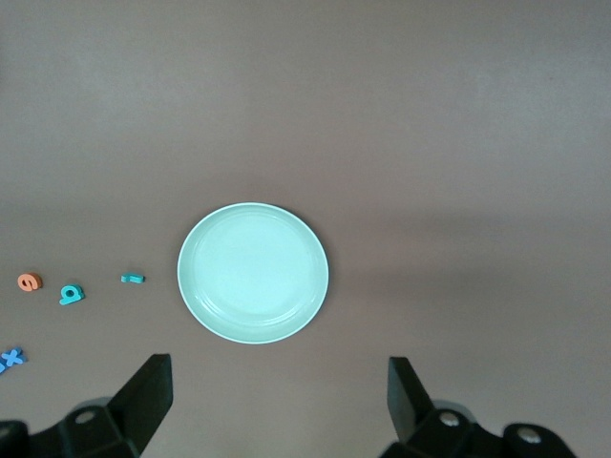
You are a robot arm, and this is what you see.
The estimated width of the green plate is 199 mm.
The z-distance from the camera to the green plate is 506 mm.
